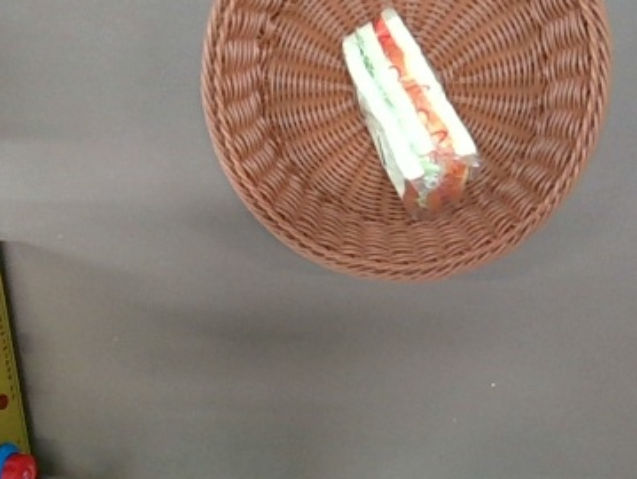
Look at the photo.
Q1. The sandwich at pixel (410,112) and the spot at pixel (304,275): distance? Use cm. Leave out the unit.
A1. 20.4

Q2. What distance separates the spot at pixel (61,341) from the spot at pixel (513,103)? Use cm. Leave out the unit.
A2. 45.6

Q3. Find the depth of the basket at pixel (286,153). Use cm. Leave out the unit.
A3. 56.7

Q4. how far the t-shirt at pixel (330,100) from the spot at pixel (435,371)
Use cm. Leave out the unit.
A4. no t-shirt visible

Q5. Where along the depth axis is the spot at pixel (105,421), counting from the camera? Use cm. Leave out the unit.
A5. 66.9

